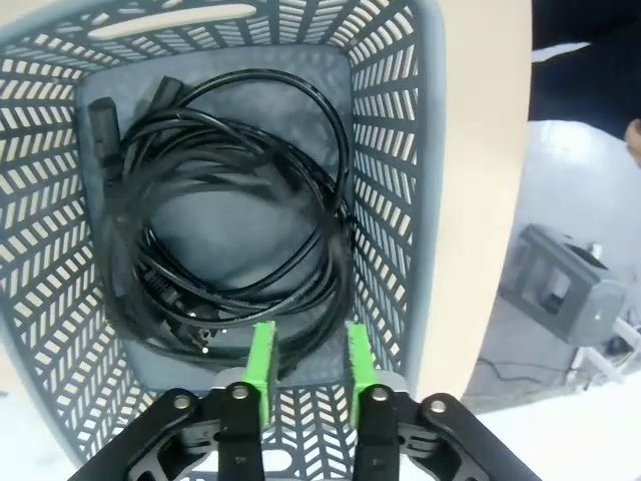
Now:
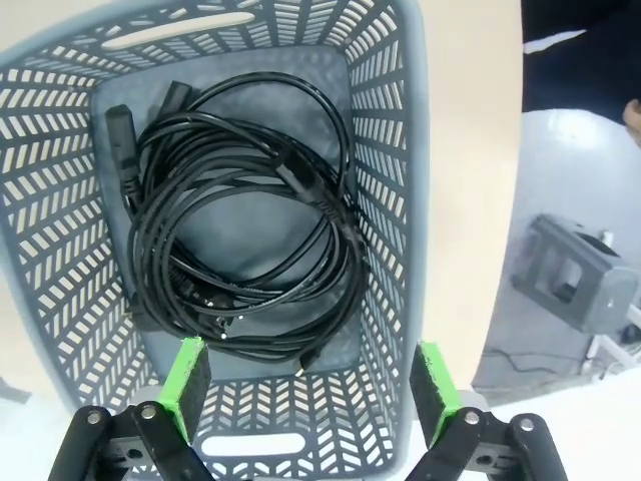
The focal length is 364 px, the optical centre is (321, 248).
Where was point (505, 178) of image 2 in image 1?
[506, 193]
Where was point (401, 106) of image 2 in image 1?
[412, 117]
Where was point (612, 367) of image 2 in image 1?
[596, 378]
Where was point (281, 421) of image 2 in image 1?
[268, 437]
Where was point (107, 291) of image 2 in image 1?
[88, 296]
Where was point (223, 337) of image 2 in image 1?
[205, 350]
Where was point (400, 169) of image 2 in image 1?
[407, 185]
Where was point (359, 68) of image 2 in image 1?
[364, 72]
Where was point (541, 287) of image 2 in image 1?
[528, 297]
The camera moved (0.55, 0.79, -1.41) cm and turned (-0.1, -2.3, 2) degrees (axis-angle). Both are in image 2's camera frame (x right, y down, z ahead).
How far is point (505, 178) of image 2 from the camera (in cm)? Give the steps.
In image 1: (506, 193)
Lens distortion: too large to triangulate
Depth by eye ≈ 27.7 cm
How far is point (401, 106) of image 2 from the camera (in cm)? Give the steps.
In image 1: (412, 117)
Lens distortion: too large to triangulate
Depth by eye ≈ 15.0 cm
